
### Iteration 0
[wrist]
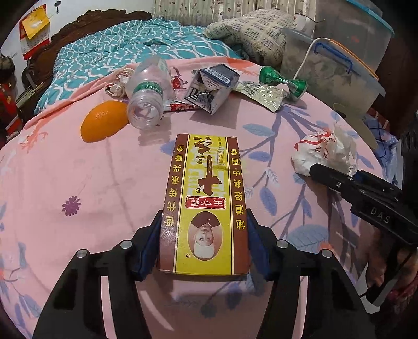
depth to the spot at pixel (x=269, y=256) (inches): 3
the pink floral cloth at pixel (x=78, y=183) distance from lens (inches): 5

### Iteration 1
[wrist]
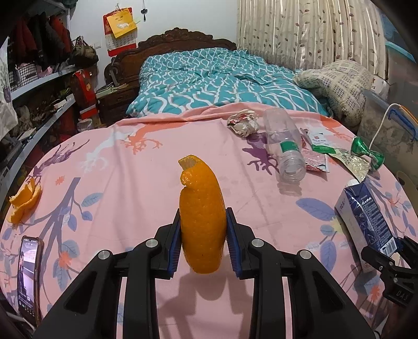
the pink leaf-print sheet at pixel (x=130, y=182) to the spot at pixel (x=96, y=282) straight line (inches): 8
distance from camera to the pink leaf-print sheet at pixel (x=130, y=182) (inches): 9
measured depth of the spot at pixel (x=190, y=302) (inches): 5
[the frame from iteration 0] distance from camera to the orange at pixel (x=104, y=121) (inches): 7

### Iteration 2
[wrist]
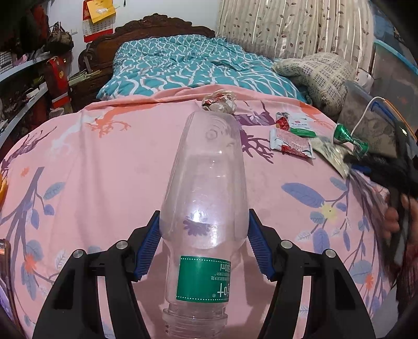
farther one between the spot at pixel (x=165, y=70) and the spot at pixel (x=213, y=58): spot at pixel (x=213, y=58)
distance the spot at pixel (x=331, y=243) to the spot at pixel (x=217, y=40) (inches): 96
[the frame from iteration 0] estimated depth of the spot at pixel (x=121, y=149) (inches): 7

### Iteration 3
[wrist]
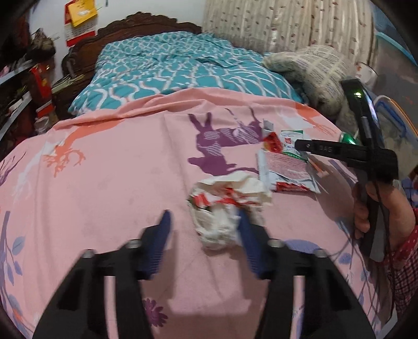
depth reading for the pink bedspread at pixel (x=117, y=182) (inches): 7
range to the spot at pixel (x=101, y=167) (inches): 7
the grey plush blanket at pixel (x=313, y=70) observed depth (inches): 17

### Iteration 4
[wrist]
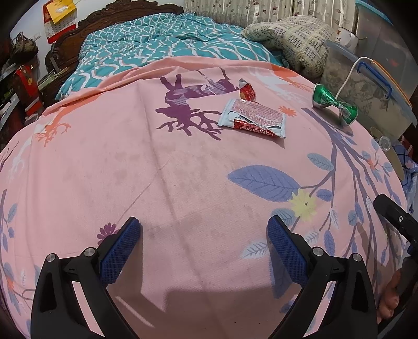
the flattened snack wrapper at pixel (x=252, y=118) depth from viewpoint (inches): 7
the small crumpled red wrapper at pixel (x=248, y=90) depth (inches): 8
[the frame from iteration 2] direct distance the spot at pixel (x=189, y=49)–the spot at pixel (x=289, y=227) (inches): 74
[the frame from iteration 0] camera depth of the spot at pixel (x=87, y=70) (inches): 18
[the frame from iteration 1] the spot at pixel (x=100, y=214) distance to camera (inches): 7
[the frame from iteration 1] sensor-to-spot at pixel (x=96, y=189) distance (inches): 9
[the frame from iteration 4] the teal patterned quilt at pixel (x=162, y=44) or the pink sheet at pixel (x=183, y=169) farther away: teal patterned quilt
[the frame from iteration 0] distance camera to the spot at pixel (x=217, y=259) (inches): 4
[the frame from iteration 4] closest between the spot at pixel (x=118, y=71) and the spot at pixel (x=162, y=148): spot at pixel (x=162, y=148)
